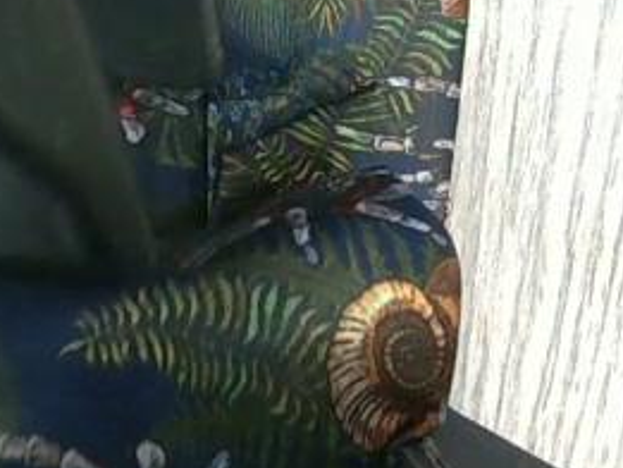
What's the distance from my viewpoint to the spot at pixel (526, 411)? Answer in a sentence. Answer: The depth of the spot at pixel (526, 411) is 16.1 centimetres.
does the spot at pixel (218, 376) sit closer to the lens than the spot at pixel (478, 211) does Answer: Yes
Find the distance between the spot at pixel (404, 39) and the camera. Answer in a sentence. Answer: From the viewpoint of this photo, the spot at pixel (404, 39) is 13.6 centimetres away.
depth from camera for the spot at pixel (617, 96)
Answer in a sentence. Answer: From the lens, the spot at pixel (617, 96) is about 14.7 centimetres away.
Give me the depth of the spot at pixel (483, 302). Answer in a sentence. Answer: The z-distance from the camera to the spot at pixel (483, 302) is 15.6 centimetres.
